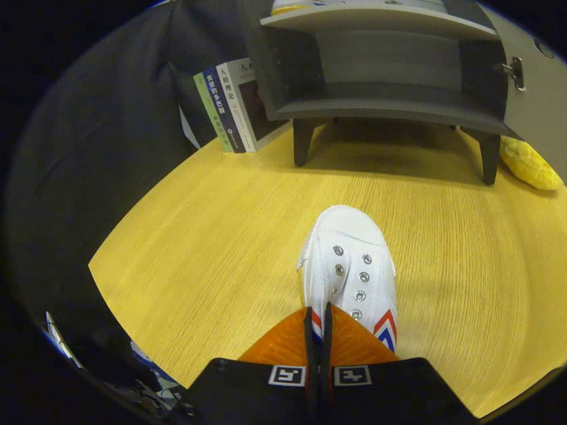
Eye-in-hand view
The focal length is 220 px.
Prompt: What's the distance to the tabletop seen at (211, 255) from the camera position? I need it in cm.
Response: I'd say 26.9 cm.

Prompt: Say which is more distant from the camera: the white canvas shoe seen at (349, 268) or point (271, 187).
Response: Point (271, 187) lies farther out.

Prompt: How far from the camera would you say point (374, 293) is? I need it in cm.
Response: It's 13.4 cm away.

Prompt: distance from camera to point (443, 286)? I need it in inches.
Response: It's roughly 5.6 in from the lens.

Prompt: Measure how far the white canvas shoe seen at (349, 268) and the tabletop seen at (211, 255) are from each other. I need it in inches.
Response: I get 7.5 in.

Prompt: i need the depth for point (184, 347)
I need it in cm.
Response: It's 18.5 cm away.

